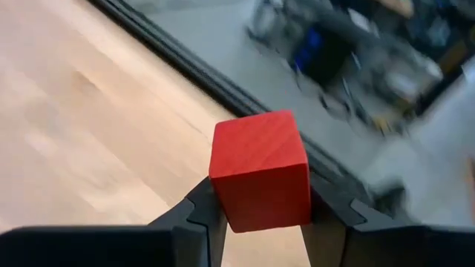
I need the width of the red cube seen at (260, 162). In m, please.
0.030 m
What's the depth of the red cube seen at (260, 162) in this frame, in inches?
2.9 in
